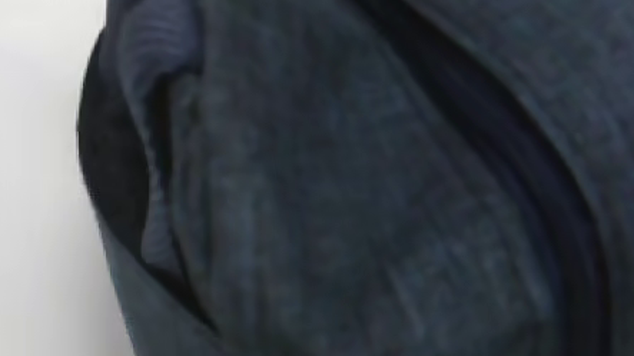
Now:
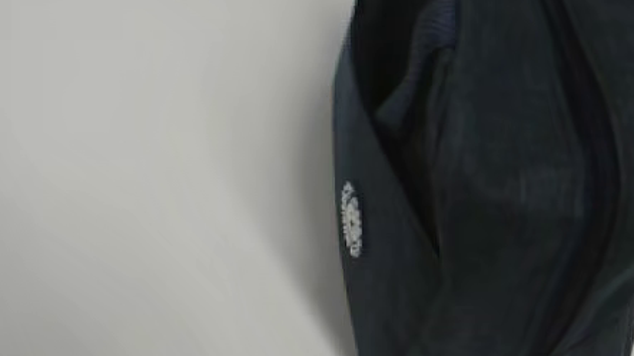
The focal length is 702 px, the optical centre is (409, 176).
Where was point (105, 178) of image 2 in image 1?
out of view
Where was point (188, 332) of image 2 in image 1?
out of view
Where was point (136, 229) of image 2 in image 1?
out of view
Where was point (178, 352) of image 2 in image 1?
out of view
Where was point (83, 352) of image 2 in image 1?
out of view
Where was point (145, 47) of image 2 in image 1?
out of view
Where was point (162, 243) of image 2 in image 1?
out of view
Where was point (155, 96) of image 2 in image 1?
out of view
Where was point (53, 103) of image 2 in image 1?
out of view
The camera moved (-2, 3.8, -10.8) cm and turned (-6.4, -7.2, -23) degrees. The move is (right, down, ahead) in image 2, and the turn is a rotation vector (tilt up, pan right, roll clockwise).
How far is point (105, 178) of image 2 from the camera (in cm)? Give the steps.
In image 1: out of view, so can't triangulate
Depth ~ 39.3 cm
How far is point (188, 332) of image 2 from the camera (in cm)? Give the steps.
In image 1: out of view, so can't triangulate
Depth ~ 35.8 cm
